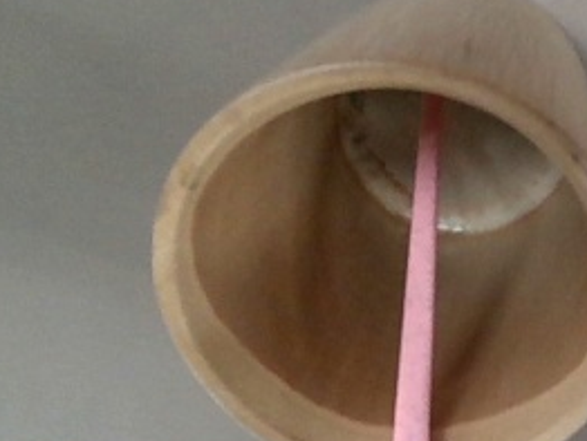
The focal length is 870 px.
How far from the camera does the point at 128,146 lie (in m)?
0.289

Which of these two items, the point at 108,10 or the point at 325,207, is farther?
the point at 108,10

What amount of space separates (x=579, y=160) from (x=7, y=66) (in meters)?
0.206

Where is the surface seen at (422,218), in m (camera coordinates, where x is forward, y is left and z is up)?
(0.195, -0.029, 0.001)

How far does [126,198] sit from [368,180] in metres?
0.086

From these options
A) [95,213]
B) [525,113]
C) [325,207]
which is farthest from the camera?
[95,213]

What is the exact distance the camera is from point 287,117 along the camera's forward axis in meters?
0.202

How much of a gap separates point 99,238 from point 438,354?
0.483 ft

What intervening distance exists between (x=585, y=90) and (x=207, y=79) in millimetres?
114

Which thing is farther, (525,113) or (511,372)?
(511,372)

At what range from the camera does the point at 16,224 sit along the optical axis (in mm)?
310

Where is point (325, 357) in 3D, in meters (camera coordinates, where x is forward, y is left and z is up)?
(0.187, -0.007, -0.029)

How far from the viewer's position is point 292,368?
0.178 metres

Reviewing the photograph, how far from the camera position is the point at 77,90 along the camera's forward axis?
0.941ft

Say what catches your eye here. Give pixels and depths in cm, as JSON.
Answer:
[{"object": "chopstick", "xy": [411, 426], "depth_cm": 16.2}]

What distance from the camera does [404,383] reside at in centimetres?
16.8

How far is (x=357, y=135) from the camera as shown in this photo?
0.830 ft

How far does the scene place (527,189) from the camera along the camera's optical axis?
257mm
